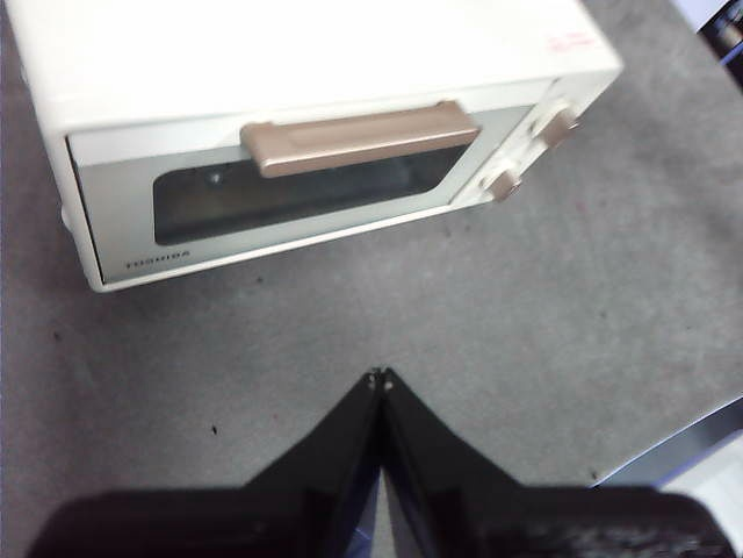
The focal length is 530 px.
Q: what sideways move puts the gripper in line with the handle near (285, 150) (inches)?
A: Left: 1.9 in
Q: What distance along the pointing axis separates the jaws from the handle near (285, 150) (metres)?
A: 0.157 m
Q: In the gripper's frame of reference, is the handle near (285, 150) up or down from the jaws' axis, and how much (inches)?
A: Up: 1.6 in
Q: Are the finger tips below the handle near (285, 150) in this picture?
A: Yes
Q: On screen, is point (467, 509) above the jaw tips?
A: No
